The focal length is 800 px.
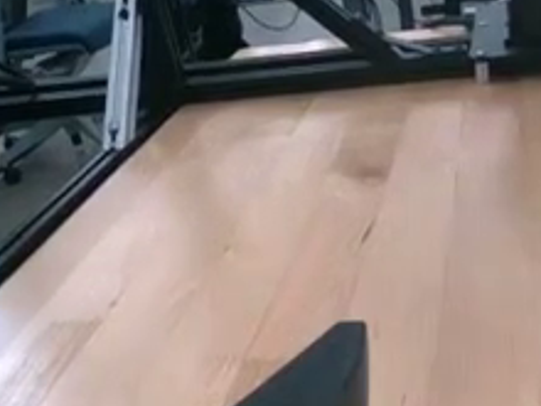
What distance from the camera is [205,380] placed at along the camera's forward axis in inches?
15.36

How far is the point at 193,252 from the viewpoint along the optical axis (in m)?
0.522

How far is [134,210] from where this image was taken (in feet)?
1.994

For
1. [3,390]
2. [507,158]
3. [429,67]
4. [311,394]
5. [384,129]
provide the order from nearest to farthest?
[311,394]
[3,390]
[507,158]
[384,129]
[429,67]

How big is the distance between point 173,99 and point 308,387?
2.468 ft

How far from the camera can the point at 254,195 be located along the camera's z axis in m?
0.585

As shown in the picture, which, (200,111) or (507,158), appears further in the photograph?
(200,111)

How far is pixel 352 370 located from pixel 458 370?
0.281 metres

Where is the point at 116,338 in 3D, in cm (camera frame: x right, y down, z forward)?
(-8.1, 7.3, 44.5)

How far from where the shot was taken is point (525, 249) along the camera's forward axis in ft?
1.432

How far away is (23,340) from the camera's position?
1.526 feet

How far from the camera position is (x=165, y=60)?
2.663 feet

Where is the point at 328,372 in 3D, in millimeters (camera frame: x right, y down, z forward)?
(7, 19, 88)

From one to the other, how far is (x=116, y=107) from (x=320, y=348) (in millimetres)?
683

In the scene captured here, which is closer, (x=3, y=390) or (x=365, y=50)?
(x=3, y=390)

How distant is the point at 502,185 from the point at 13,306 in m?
0.314

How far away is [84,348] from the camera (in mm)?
442

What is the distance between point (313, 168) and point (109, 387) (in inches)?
10.39

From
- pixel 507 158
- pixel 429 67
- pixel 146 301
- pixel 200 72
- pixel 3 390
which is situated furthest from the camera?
pixel 200 72

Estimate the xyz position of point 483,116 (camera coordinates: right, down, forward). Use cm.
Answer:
(17.4, -7.1, 64.1)

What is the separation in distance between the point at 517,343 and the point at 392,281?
93mm

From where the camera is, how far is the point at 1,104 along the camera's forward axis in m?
0.906

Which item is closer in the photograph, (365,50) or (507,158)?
(507,158)
